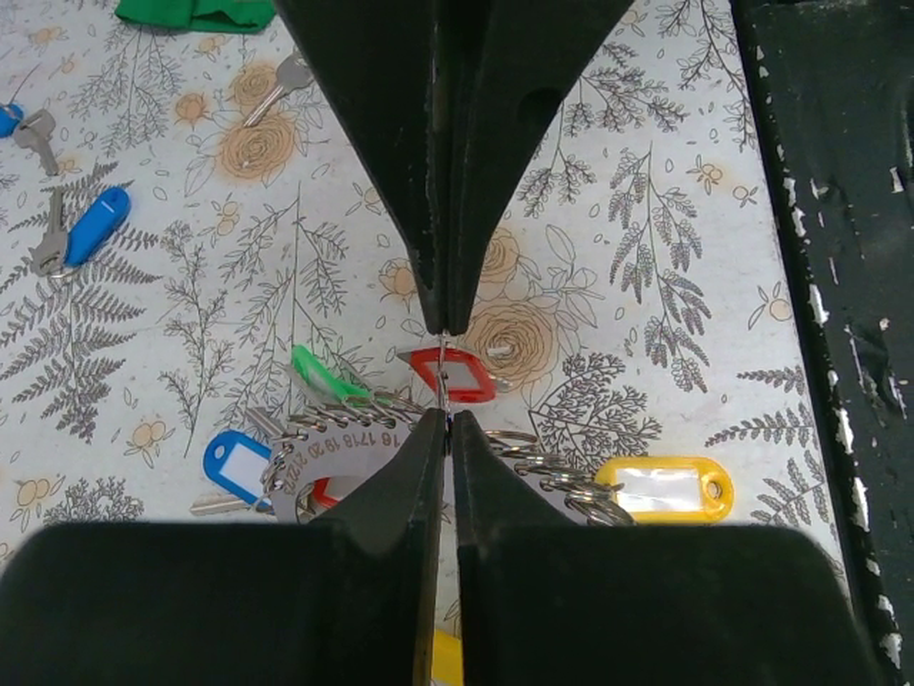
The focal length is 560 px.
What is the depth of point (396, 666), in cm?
6.1
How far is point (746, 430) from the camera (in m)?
0.192
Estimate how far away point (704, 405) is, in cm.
19.8
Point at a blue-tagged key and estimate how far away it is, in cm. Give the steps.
Pixel: (109, 210)
Edges: (64, 258), (126, 193)
Apparent size = √((126 - 64)² + (258 - 193)²) = 90 px
Real size ≈ 4.5 cm
Distance = focal length · real size / apparent size = 560 · 4.5 / 90 = 28.0 cm
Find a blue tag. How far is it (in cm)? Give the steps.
Pixel: (236, 460)
Edges: (225, 487), (252, 438)
Apparent size = √((252 - 225)² + (487 - 438)²) = 56 px
Real size ≈ 2.2 cm
Distance = focal length · real size / apparent size = 560 · 2.2 / 56 = 22.0 cm
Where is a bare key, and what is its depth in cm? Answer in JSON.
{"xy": [293, 75], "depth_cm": 29.4}
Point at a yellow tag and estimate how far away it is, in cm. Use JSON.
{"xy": [664, 489], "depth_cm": 18.9}
